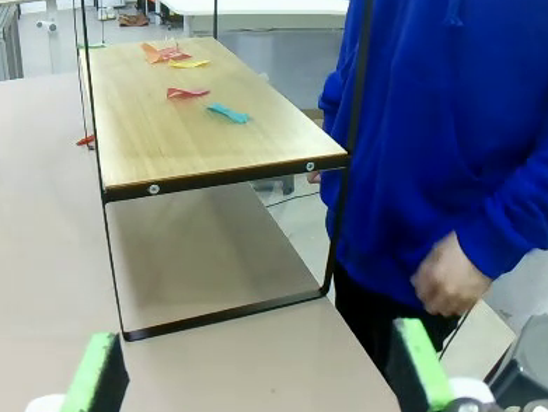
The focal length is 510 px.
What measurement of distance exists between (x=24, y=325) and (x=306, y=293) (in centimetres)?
28.0

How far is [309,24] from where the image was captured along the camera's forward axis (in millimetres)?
1880

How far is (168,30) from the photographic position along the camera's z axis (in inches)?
206.85

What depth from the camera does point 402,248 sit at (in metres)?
0.581

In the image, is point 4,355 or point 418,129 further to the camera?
point 418,129

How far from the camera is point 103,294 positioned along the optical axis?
0.480 m

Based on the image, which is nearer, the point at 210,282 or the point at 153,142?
the point at 153,142

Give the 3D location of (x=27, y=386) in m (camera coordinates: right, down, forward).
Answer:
(-0.208, 0.156, 0.376)

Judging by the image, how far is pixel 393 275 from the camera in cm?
61.2

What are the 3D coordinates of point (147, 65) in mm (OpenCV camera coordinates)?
(-154, -174, 591)

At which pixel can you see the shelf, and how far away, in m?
(209,126), 0.447 m

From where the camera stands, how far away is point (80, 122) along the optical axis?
0.819 m

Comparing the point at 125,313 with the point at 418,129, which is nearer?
the point at 125,313

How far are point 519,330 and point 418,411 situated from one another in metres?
1.753

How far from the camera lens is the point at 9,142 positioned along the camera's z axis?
2.435 ft

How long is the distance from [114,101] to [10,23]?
2.316m

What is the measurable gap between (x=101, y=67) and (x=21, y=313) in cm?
31.2

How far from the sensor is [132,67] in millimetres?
581
